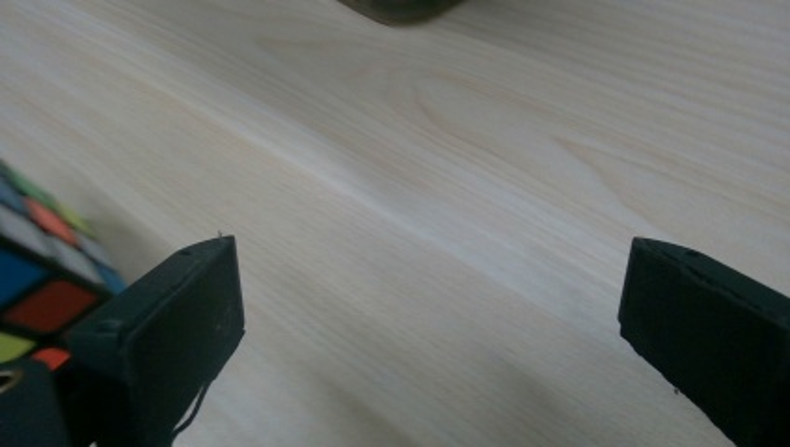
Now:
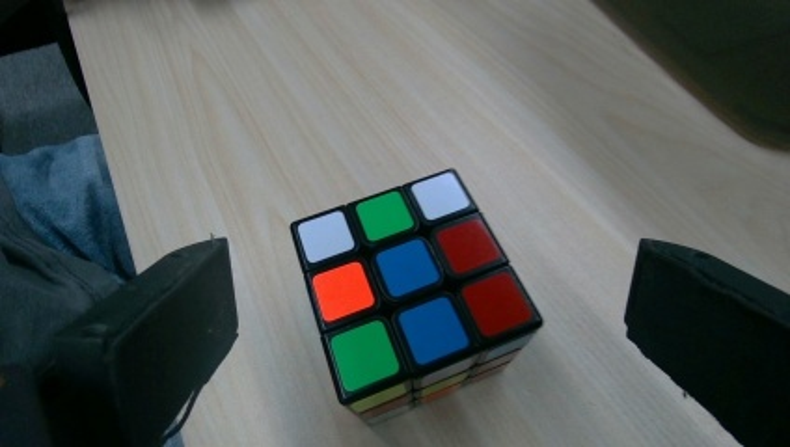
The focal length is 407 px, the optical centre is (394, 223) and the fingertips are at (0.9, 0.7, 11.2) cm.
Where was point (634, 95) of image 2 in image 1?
[286, 15]
